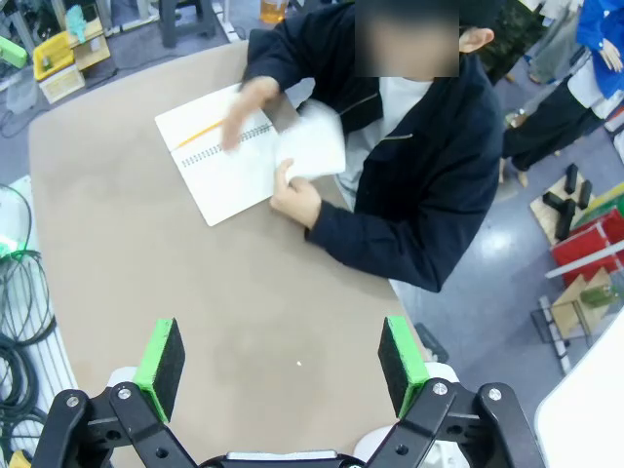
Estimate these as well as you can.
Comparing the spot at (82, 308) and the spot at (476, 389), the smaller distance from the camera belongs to the spot at (82, 308).
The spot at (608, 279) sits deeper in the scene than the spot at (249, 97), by 84.8 centimeters.
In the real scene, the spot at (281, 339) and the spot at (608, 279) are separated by 186.2 centimeters, point to point.
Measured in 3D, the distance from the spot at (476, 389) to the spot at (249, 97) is 162.4 centimeters.
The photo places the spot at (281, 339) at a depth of 57.6 centimeters.
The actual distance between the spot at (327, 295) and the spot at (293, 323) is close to 7.5 centimeters.
